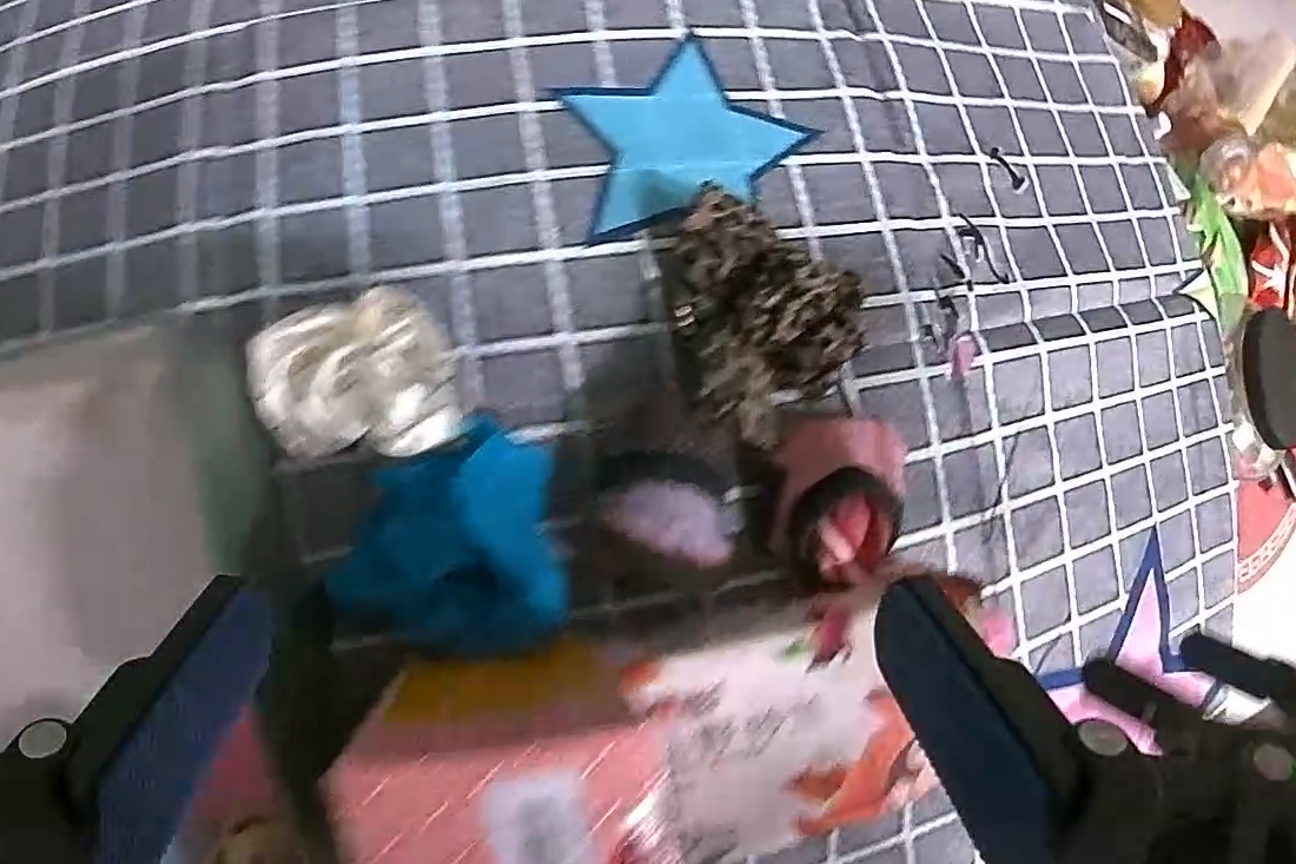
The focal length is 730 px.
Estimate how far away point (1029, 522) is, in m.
0.323
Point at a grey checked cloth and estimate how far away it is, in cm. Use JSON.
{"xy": [278, 37], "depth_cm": 32.7}
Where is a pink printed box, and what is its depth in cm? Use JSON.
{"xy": [501, 803], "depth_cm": 14.1}
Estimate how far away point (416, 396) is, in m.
0.242
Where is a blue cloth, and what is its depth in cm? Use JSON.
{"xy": [455, 564], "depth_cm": 24.5}
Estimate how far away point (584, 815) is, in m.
0.143
